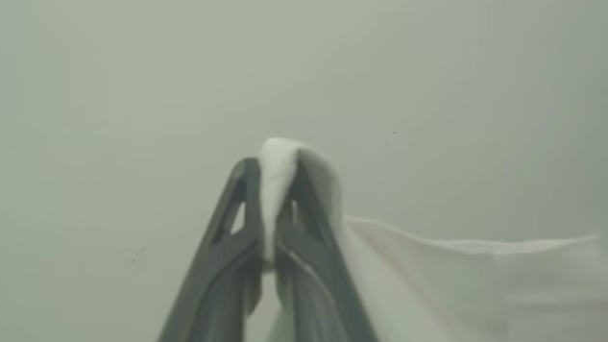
Input: Compare the depth of the spot at column 90, row 179 and the spot at column 401, row 110; which is closer to the camera? Format: JSON
Output: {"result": "spot at column 90, row 179"}
Input: Say the depth of the spot at column 134, row 207. (in centimetres) No need to be exact. Format: JSON
Output: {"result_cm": 53}
Input: So how much further back is the spot at column 587, row 101 than the spot at column 338, row 141, then (centimetres)? No need to be exact. Format: JSON
Output: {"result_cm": 10}
Input: how far away is the spot at column 36, row 266 from the camera in this shot
(in centimetres) No need to be exact. Format: JSON
Output: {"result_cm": 50}
Input: Find the depth of the spot at column 313, row 114. (in centimetres) No need to be exact. Format: JSON
Output: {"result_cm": 60}
Input: Measure how far the spot at column 36, row 266 and the spot at column 401, row 110 are from each other. (in centimetres) No need to be exact. Format: JSON
Output: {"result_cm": 48}
